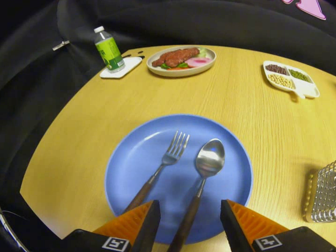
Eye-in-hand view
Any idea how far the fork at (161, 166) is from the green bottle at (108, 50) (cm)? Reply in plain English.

It's about 43.2 cm.

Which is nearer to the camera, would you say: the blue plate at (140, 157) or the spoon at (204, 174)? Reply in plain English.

That's the spoon.

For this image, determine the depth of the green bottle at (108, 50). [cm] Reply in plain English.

The green bottle at (108, 50) sits about 40.4 cm away.

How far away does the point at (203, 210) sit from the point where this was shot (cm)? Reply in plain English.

15.4 cm.

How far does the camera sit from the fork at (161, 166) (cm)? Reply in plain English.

About 20.6 cm from the camera.

